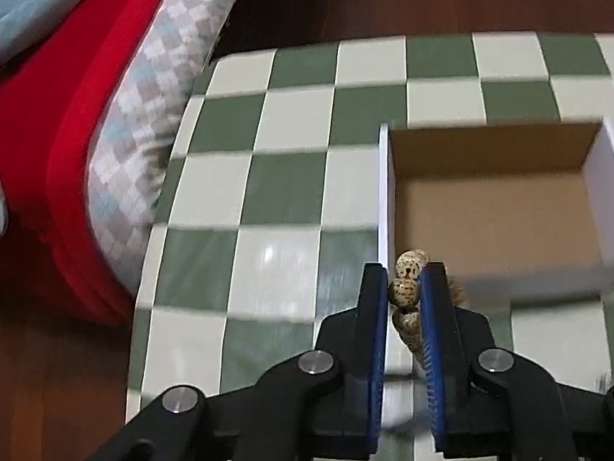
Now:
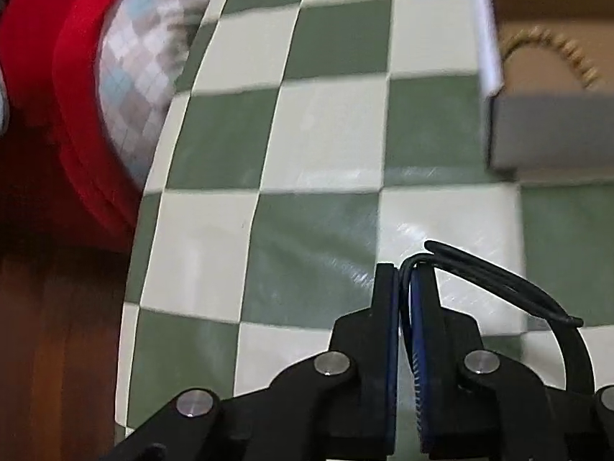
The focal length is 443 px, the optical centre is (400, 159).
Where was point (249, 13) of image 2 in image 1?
[211, 154]
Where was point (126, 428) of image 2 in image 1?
out of view
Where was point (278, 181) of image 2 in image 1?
[240, 307]
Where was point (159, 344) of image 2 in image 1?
hidden
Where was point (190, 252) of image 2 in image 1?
[178, 356]
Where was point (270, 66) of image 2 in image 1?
[230, 209]
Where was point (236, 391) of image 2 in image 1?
hidden
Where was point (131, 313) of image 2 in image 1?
[135, 397]
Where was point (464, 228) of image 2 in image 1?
hidden
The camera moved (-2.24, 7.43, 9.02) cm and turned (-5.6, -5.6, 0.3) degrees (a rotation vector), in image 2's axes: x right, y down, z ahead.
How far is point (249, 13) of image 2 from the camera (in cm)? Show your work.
Same point in image 1: (211, 154)
Lens distortion: too large to triangulate
Estimated depth ≈ 33.5 cm
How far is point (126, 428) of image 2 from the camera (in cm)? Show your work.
Same point in image 1: out of view, so can't triangulate
Estimated depth ≈ 19.1 cm
